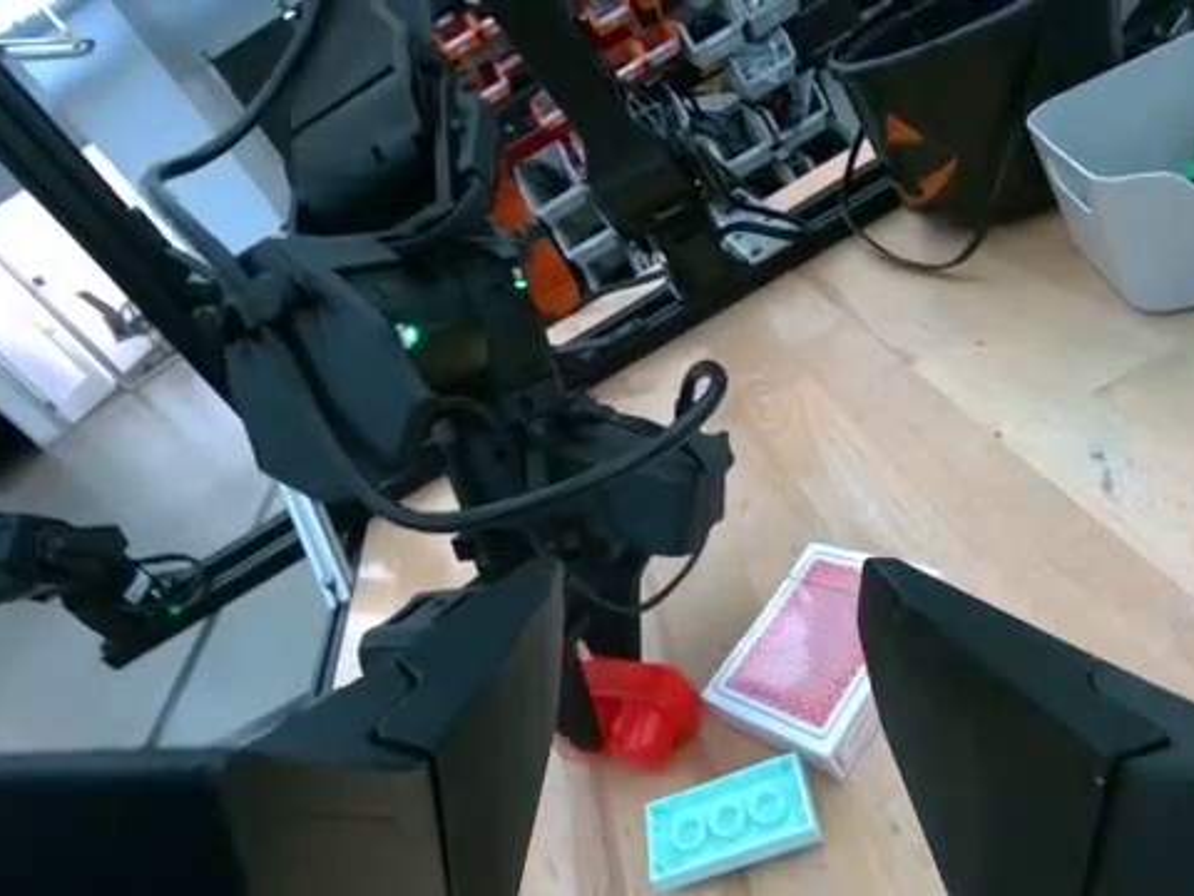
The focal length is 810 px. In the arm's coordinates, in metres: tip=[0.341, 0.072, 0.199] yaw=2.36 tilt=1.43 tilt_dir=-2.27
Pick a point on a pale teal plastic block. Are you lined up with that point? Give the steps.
Pale teal plastic block: pixel (732, 822)
Spot straight below the gripper: below the picture
Error right in the picture ≈ -0.078 m
Error up in the picture ≈ 0.101 m
Picture right, in the arm's axes = (cos(yaw), sin(yaw)) = (cos(2.36), sin(2.36)) = (-0.710, 0.704)
Picture up, in the arm's axes = (-sin(yaw), cos(yaw)) = (-0.704, -0.710)
Move = error right × picture right + error up × picture up = -0.078 × (-0.710, 0.704) + 0.101 × (-0.704, -0.710) = (-0.016, -0.127) m
Goal = tip + move = (0.341, 0.072) + (-0.016, -0.127) = (0.325, -0.055) m
Distance to move = √((-0.016)² + (-0.127)²) = 0.128 m
Lined up (within 0.02 m)? 0.128 ≥ 0.02, so no
